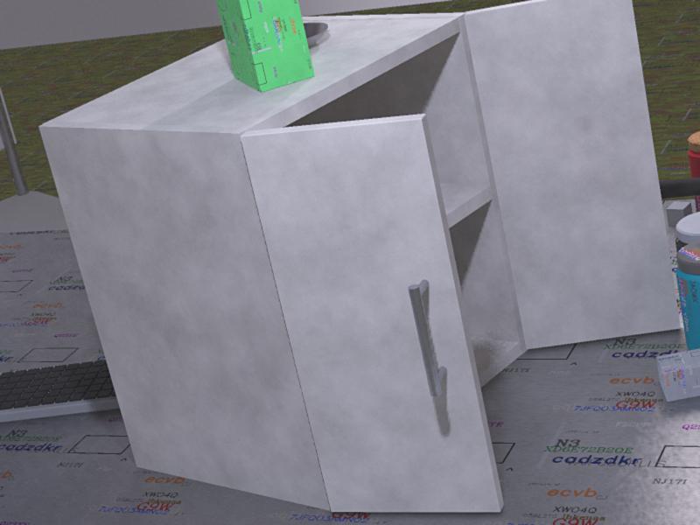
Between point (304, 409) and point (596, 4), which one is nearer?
point (304, 409)

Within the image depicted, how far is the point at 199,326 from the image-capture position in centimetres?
172.3

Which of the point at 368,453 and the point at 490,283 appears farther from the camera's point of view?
the point at 490,283

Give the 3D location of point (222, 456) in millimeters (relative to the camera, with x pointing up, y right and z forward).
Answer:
(-210, -138, 1790)

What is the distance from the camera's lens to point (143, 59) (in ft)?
23.619

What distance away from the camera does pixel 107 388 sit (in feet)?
6.838

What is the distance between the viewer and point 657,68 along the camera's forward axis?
5.447m

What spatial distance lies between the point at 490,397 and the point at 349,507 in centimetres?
26.2

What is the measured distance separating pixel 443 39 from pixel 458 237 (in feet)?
0.863

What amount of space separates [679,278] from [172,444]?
594 millimetres

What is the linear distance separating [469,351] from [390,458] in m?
0.155

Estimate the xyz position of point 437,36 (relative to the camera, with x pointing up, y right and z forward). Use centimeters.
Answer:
(24.6, 9.6, 179.2)

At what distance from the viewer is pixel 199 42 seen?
7.271 metres

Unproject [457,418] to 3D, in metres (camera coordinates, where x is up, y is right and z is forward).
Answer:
(-0.152, 0.104, 1.606)

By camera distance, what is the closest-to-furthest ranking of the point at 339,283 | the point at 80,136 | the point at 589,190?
the point at 339,283 < the point at 80,136 < the point at 589,190

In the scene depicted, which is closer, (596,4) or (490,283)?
(596,4)

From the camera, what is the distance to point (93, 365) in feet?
7.104

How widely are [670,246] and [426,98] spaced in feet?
1.539

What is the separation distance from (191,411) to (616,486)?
468 millimetres

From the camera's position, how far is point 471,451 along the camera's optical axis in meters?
1.616

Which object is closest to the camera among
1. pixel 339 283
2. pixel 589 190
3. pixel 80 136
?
pixel 339 283

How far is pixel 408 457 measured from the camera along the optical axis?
164.4 cm

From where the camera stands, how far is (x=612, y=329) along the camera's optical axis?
1.945m
